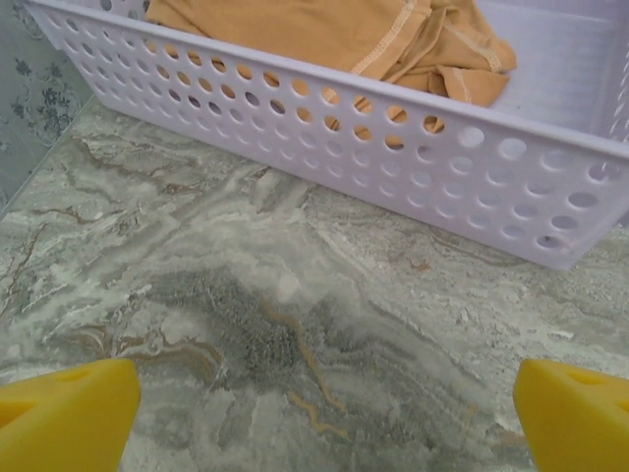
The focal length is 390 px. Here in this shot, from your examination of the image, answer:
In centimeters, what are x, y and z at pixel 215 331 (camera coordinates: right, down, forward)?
(-4.8, 4.4, 17.8)

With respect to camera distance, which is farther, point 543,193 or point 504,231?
point 504,231

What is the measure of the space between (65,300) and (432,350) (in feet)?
0.590

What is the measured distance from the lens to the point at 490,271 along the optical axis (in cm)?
18.4

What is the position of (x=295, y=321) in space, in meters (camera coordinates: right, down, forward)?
(-0.011, 0.039, 0.178)

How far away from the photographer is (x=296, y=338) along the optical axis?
17.3 centimetres

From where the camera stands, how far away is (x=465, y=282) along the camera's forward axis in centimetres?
18.2

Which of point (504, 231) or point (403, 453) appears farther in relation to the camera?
point (504, 231)

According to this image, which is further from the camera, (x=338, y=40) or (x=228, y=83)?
(x=338, y=40)

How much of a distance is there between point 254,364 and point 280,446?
0.115ft

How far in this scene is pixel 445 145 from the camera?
0.149m

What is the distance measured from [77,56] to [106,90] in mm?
26

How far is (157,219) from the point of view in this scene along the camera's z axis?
21.7 centimetres

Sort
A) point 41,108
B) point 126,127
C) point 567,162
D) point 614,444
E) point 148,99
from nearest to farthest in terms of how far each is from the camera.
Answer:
point 614,444 → point 567,162 → point 148,99 → point 126,127 → point 41,108

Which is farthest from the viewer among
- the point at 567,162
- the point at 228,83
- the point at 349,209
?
the point at 349,209

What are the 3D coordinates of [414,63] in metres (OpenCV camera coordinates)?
(0.060, -0.109, 0.242)

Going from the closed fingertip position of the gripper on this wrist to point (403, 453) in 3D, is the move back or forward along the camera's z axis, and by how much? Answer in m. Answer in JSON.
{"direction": "forward", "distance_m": 0.052}

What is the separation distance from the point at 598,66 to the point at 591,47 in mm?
21

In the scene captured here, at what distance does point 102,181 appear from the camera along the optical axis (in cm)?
23.8

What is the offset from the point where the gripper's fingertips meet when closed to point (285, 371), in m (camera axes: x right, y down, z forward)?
(-0.016, 0.023, 0.073)

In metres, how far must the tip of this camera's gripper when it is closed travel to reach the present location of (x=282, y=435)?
0.074

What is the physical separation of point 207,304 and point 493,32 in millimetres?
266

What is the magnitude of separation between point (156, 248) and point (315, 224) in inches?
3.40

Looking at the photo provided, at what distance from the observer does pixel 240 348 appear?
0.565 ft

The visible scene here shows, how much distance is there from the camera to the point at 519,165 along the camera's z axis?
14.1 centimetres

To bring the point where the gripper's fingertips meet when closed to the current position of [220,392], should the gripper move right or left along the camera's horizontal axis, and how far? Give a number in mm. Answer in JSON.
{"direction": "left", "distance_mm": 43}

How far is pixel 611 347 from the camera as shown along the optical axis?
16.1cm
